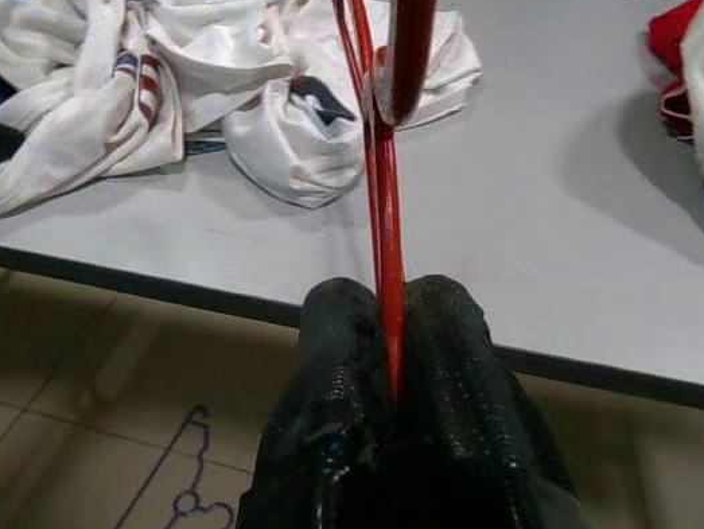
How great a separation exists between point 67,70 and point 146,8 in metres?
0.07

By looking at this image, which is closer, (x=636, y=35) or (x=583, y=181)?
(x=583, y=181)

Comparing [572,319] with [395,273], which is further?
[572,319]

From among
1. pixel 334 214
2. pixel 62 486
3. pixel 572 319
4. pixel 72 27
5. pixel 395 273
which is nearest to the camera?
pixel 395 273

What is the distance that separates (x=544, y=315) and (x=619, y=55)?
39.6 centimetres

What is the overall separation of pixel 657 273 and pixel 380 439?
27.6 centimetres

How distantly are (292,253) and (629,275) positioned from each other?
176 mm

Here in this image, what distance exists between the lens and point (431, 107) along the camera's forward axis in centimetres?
39.2

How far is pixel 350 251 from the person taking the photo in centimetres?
28.5

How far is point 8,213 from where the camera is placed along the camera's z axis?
11.31 inches

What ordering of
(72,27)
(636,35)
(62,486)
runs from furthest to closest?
(62,486) > (636,35) > (72,27)

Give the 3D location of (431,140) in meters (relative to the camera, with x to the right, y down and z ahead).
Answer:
(0.056, -0.086, 0.379)

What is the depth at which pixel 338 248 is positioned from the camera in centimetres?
28.6

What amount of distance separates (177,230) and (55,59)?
17.0 centimetres

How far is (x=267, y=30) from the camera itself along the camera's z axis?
0.34 m

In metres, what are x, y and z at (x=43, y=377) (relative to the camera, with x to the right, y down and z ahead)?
(-0.576, 0.211, 1.022)

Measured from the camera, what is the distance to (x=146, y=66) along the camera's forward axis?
330 millimetres

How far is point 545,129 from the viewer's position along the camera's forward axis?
40.1 cm

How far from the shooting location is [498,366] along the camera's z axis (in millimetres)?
71

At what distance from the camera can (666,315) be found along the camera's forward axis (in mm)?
264

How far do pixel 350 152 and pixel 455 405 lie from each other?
0.25 m

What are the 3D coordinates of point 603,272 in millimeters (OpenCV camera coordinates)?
(132, 4, 285)

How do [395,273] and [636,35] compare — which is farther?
[636,35]
